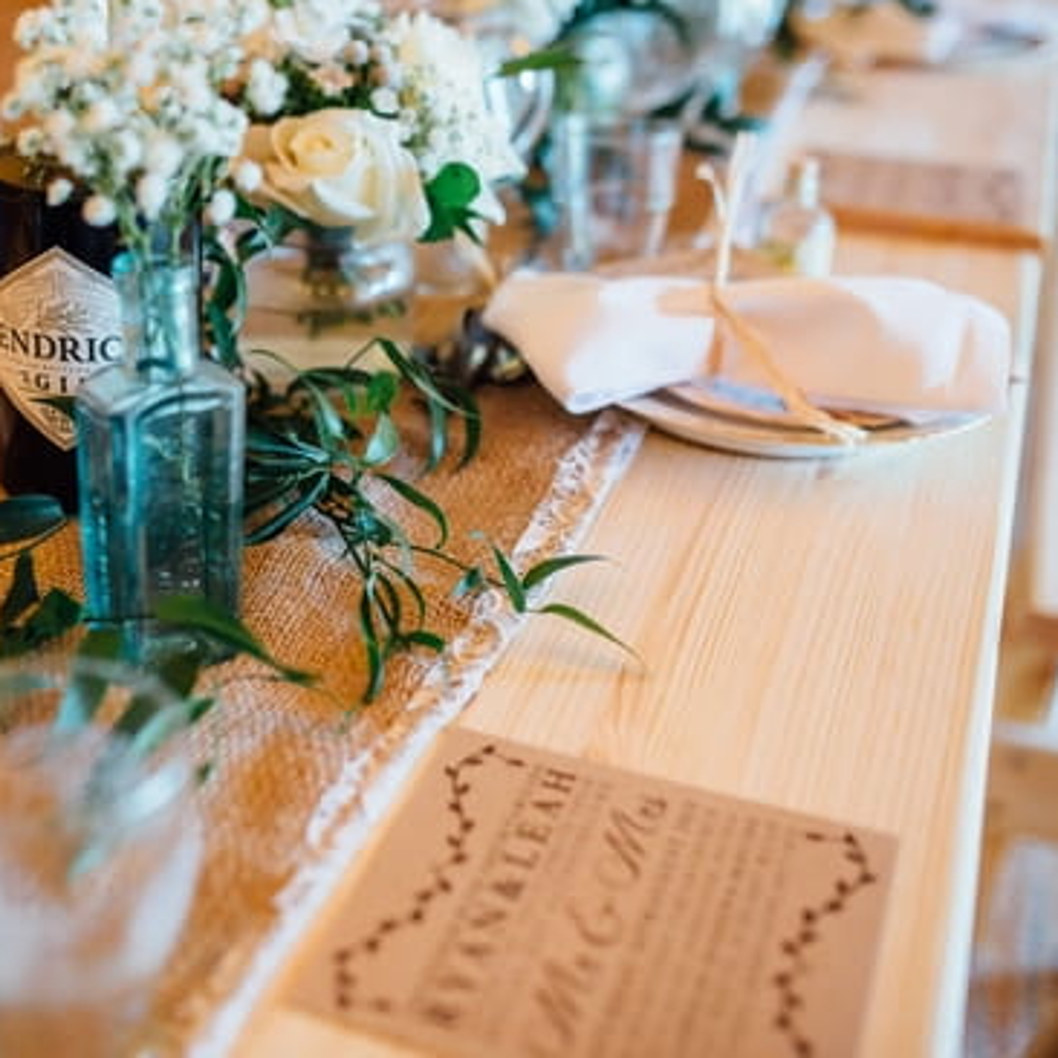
Is the napkin ribbon tie @ (738, 322) nearer to the point the photo was taken from than the clear glass tumbler @ (611, 189)? Return a boolean. Answer: true
Work out how far the glass vase @ (160, 455) is from the camera's viewpoint. Answer: I'd estimate 95.5 centimeters.
Calculate the distance from the hendrick's gin bottle @ (41, 319) to the napkin ribbon tie @ (738, 322). Answer: I'd say 34.9 centimeters.
So how far away from us is the hendrick's gin bottle @ (41, 319) in this picture? Answer: The depth is 103.4 centimeters.
the depth at the white plate @ (773, 429)? Answer: Somewhere near 114.9 centimeters.
Would you say the white napkin @ (784, 313) or pixel (709, 721) is farther from the camera? Answer: The white napkin @ (784, 313) is further away.
Depth of pixel (357, 842) from the viewer? Answer: I'd say 90.1 centimeters.
